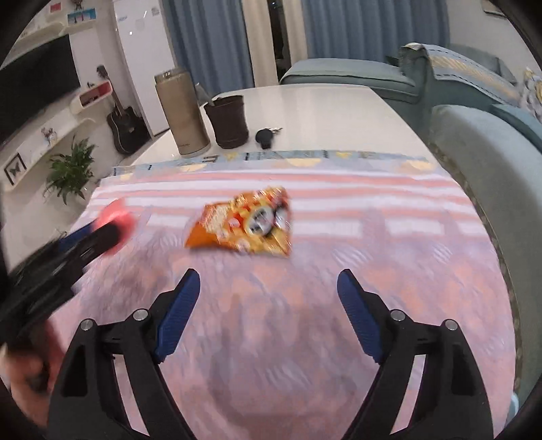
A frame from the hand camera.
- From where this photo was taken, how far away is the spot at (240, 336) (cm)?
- around 14.6 cm
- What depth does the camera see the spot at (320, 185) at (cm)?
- around 25.4 cm
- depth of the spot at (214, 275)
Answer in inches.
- around 7.4 in
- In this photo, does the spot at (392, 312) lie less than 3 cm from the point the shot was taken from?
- no
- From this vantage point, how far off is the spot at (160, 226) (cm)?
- around 25.0 cm
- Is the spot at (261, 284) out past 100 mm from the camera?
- yes
